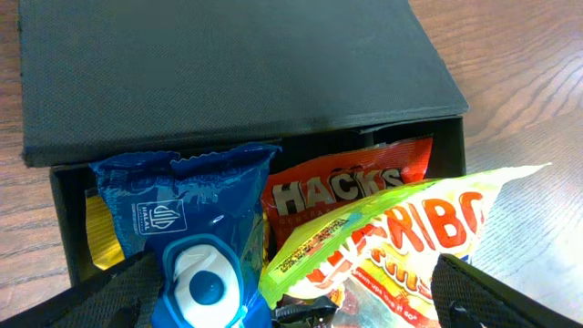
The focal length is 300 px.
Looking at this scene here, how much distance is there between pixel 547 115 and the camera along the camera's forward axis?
1.216 feet

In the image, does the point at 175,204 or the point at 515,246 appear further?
the point at 515,246

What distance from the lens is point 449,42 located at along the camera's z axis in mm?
281

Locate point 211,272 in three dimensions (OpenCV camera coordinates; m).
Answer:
(-0.025, 0.033, 0.089)

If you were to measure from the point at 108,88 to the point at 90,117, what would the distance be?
12mm

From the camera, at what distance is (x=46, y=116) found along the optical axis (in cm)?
8.8

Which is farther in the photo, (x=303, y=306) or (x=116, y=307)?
(x=303, y=306)

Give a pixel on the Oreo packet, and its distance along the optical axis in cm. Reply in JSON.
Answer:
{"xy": [197, 246], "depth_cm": 8.9}

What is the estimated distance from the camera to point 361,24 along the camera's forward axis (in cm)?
16.0

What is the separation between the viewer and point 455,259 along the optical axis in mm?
87

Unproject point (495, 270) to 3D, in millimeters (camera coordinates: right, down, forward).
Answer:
(228, 120, 332)

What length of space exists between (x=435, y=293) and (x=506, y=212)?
314mm

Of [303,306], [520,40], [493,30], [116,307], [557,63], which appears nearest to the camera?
[116,307]

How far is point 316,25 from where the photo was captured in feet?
0.480

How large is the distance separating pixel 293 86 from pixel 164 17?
5.7 cm

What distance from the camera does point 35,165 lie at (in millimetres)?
86

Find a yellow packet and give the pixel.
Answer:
(101, 238)

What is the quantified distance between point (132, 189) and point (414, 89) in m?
0.138
